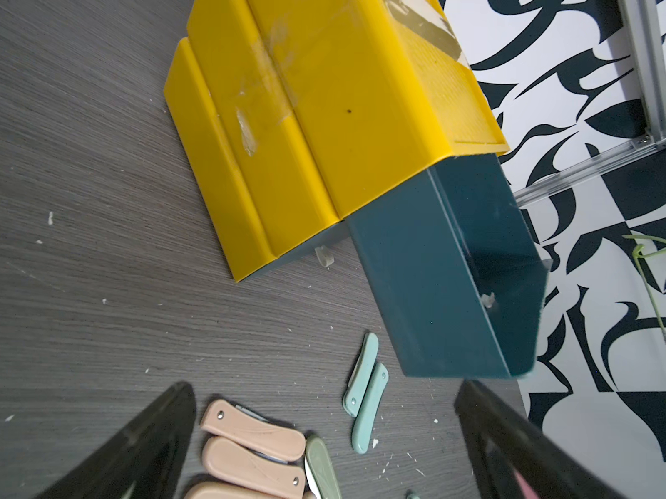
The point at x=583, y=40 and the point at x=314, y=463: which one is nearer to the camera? That would be the point at x=314, y=463.
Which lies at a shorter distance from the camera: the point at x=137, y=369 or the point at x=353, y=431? The point at x=137, y=369 is the nearer one.
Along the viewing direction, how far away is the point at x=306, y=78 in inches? 6.4 inches, roughly.
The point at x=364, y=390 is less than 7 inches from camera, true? No.
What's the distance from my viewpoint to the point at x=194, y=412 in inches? I'd estimate 3.9 inches.
